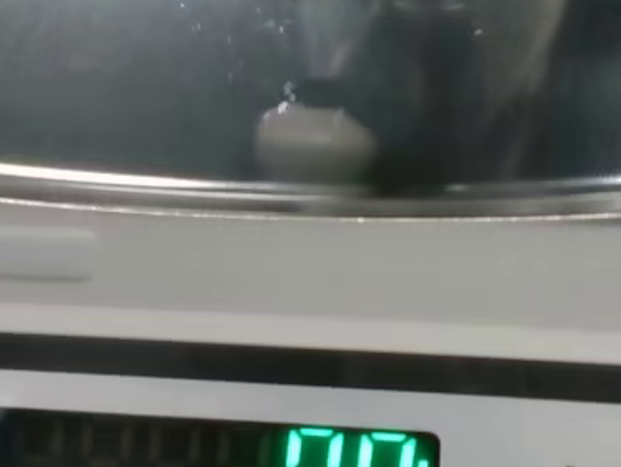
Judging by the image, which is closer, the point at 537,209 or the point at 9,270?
the point at 537,209

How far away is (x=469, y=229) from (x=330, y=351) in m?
0.029

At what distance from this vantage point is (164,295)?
0.163m

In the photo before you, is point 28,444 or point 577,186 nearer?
point 577,186

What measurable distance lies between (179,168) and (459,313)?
0.161 feet

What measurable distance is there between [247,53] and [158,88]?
0.015 metres

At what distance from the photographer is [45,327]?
0.165 meters

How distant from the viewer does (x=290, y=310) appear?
0.161 m

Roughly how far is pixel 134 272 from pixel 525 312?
6.3 centimetres

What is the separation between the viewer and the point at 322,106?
15.6 centimetres

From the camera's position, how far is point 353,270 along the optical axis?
16.1cm

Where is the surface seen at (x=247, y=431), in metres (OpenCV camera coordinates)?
(-0.010, 0.033, 0.165)

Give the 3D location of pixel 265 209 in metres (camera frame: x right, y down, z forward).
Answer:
(-0.006, -0.003, 0.146)

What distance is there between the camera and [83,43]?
162mm

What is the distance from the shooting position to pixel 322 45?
0.160m

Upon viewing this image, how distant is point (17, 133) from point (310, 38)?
48mm

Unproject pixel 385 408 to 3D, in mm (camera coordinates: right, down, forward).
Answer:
(12, 28, 162)

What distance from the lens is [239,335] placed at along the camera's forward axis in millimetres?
162

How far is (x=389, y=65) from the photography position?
158mm
